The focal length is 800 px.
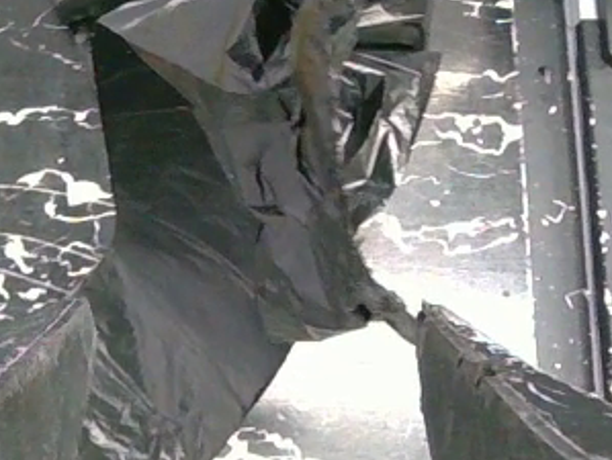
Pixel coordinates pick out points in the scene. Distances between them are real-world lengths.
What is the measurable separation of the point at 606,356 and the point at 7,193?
13.73 inches

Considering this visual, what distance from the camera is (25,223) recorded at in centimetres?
43.4

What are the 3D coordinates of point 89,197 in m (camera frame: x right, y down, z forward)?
(-0.122, -0.018, 0.442)

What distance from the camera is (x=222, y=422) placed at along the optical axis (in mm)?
418

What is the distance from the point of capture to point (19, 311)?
42.3 centimetres

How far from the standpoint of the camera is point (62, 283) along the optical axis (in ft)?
1.409

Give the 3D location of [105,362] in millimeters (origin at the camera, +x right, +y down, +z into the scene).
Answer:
(-107, 71, 419)

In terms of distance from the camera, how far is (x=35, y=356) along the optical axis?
0.120 m

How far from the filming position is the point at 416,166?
469 millimetres

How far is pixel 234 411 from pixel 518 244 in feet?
0.617

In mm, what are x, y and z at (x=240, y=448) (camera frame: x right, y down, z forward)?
(-35, 116, 421)

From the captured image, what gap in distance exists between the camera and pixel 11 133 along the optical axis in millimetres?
445

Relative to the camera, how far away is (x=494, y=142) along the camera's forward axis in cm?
47.8

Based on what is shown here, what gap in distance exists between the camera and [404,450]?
431mm

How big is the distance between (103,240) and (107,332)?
2.04 inches
